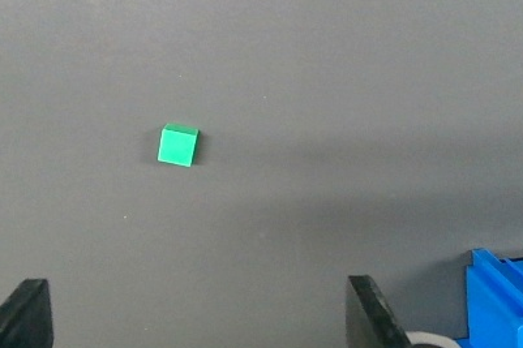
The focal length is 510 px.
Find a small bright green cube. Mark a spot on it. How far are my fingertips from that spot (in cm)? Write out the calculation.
Where the fingertips would meet: pixel (200, 311), depth ≈ 16.4 cm
Small bright green cube: pixel (178, 146), depth ≈ 56.4 cm
Forward = object depth − fingertip depth = 56.4 − 16.4 = 40.0 cm
Right of the fingertips ≈ -5.0 cm
Down from the fingertips ≈ -3.3 cm
Total distance = √(forward² + right² + down²) = √(40.0² + (-5.0)² + (-3.3)²) = 40.4 cm
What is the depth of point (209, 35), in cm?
55.4
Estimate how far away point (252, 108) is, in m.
0.567
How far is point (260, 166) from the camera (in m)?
0.578
